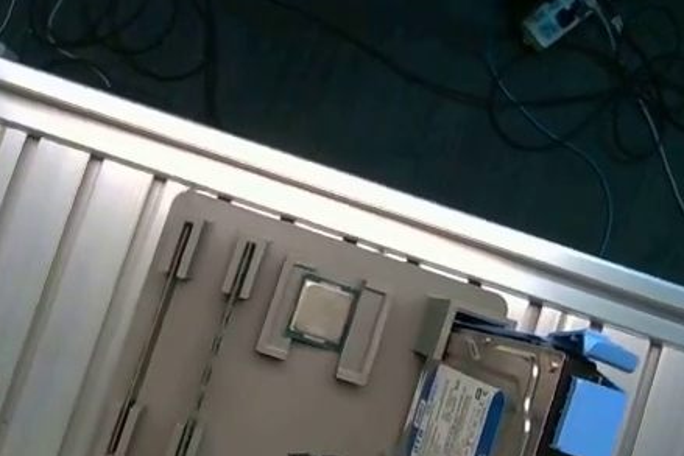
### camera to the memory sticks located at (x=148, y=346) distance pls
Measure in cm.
34.6 centimetres

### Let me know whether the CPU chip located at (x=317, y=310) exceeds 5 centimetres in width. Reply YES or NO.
NO

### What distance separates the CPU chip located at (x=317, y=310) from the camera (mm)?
350 millimetres

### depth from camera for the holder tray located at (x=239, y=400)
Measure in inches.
14.0 inches

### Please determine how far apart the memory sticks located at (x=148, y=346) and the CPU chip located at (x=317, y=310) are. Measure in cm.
9.7 centimetres

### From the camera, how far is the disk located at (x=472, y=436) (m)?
0.262 metres

